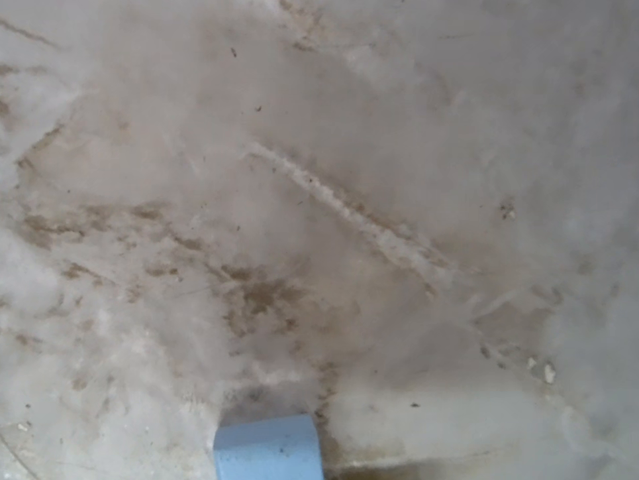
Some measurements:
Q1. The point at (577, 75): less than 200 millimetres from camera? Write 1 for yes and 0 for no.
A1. 1

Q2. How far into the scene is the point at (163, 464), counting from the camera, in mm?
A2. 127 millimetres

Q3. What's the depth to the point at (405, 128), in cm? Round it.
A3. 14 centimetres

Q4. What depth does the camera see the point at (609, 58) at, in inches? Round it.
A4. 6 inches

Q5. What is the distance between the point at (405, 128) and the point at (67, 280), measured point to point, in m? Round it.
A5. 0.11 metres

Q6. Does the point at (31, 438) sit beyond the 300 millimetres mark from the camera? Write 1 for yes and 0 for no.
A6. 0

